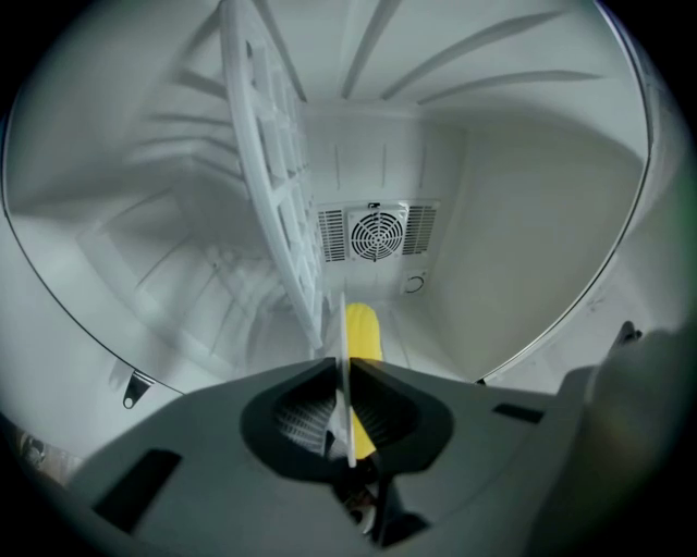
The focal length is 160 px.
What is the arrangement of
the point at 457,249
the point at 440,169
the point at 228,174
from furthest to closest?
the point at 457,249, the point at 440,169, the point at 228,174

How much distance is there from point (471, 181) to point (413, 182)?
8.6cm

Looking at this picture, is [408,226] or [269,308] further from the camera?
[269,308]

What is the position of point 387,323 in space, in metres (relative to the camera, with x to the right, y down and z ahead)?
(0.077, 0.092, 0.330)

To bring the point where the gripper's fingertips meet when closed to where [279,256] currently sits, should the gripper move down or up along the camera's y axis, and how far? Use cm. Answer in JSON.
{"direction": "up", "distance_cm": 6.2}

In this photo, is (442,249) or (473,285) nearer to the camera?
(473,285)

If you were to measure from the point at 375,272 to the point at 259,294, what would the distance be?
0.755ft

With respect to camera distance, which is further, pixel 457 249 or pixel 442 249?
pixel 442 249

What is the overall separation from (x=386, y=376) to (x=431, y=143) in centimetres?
25.6

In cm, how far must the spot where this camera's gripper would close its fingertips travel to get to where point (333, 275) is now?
19.8

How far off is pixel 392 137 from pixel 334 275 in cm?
22.9

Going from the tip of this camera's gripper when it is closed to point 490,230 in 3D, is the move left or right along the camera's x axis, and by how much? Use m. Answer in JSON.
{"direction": "right", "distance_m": 0.177}

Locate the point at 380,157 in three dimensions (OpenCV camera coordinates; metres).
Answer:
(0.038, -0.151, 0.173)

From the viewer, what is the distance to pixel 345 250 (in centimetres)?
26.0

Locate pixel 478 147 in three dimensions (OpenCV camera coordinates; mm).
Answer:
(167, -172, 145)

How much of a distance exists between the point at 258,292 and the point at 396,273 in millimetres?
272

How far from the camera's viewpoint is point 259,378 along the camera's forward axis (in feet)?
0.211

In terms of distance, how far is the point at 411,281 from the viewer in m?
0.328

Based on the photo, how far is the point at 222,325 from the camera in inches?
8.35

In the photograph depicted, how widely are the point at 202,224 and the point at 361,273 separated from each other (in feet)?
0.867

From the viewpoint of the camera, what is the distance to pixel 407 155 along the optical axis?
0.565 ft

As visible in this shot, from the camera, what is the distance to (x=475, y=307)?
0.219 meters

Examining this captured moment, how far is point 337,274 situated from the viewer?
11.62 inches

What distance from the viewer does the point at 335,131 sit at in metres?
0.149

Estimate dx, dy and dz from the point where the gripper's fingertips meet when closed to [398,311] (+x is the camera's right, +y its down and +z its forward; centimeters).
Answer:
(9.7, 1.8, 23.7)

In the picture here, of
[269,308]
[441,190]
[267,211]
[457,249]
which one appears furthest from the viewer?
[269,308]

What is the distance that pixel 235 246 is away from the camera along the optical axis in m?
0.227
